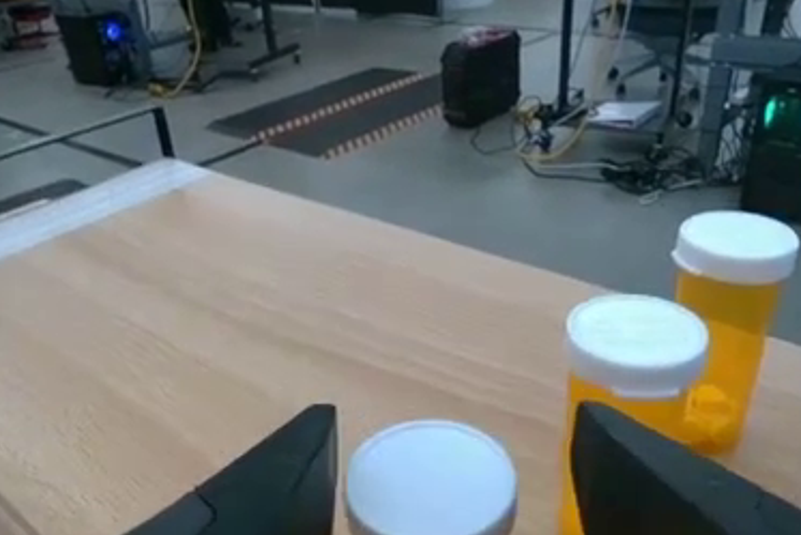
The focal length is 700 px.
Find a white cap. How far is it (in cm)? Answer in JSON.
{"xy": [737, 248], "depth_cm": 16.3}
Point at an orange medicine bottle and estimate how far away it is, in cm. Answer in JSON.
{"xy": [632, 334], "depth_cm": 13.6}
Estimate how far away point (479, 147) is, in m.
3.142
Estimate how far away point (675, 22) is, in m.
2.782
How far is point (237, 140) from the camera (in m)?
3.462
